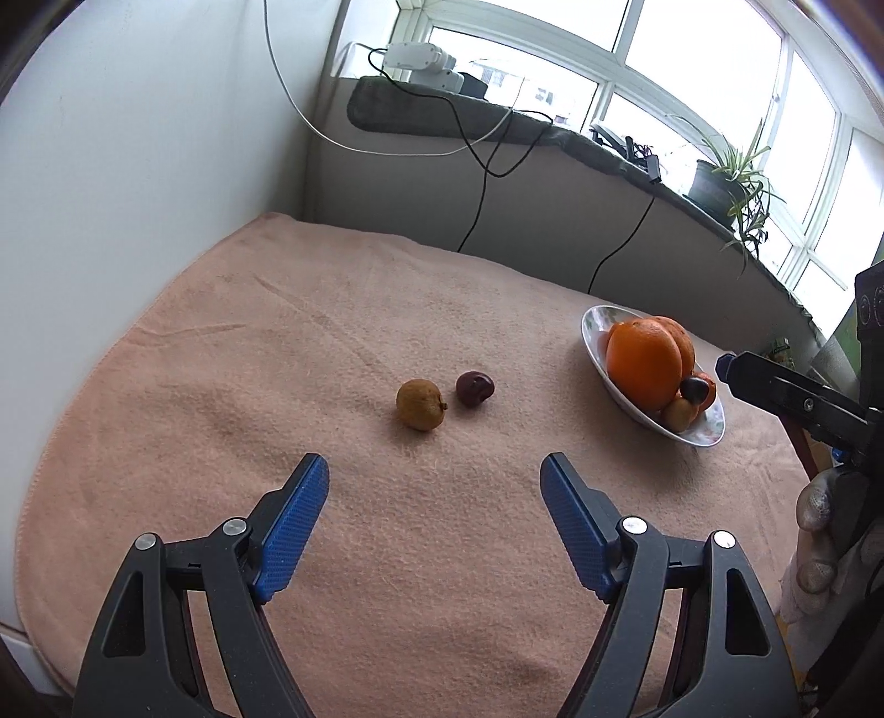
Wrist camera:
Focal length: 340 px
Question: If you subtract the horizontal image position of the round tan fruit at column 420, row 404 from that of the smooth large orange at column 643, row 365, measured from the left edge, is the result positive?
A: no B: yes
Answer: B

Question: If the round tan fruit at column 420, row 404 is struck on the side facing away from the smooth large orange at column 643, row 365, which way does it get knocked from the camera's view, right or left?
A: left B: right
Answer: B

